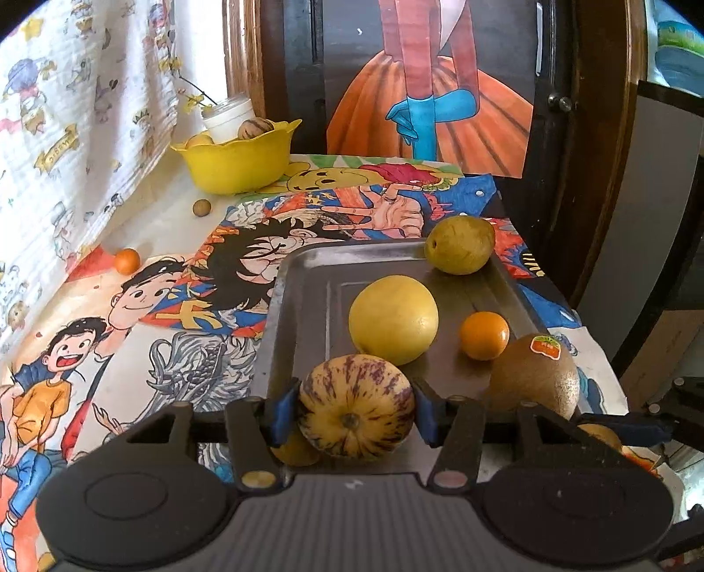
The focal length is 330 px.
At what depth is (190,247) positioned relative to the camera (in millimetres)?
360

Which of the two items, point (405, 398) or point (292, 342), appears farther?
point (292, 342)

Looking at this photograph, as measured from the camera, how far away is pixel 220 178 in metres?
0.444

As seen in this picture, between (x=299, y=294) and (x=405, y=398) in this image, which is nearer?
(x=405, y=398)

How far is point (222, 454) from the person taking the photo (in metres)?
0.157

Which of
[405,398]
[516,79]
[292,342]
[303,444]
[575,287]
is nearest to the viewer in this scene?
[405,398]

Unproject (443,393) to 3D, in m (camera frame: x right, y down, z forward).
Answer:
(0.055, 0.055, 0.194)

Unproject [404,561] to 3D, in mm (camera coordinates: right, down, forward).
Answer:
(8, 40, 39)

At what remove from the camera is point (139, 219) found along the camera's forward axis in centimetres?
40.3

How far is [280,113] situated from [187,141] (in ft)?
1.174

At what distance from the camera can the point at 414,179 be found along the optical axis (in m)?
0.535

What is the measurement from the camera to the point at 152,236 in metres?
0.387

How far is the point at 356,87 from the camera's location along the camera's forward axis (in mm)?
710

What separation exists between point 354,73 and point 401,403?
0.850 meters

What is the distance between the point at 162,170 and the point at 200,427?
0.517 m

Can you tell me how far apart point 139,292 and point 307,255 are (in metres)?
0.185

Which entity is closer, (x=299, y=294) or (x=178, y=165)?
(x=299, y=294)

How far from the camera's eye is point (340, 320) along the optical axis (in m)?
0.250

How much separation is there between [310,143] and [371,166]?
32.6 cm

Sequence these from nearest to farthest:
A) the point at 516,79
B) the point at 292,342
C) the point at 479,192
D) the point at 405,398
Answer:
the point at 405,398, the point at 292,342, the point at 479,192, the point at 516,79

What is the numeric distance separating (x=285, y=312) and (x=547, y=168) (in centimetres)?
99.4

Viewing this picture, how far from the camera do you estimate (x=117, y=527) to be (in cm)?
3.7

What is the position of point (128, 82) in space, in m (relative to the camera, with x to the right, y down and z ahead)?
(-0.310, -0.305, 0.284)
